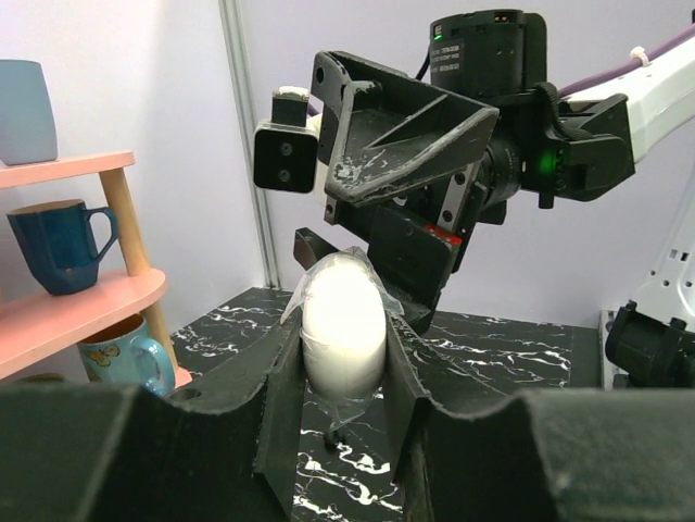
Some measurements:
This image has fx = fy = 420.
the point at (x=654, y=382) camera depth - 41.8cm
viewer distance to the point at (x=457, y=56) - 24.7cm
the point at (x=654, y=382) distance from the point at (x=391, y=164) - 42.6cm
the point at (x=260, y=368) depth estimate - 9.2cm
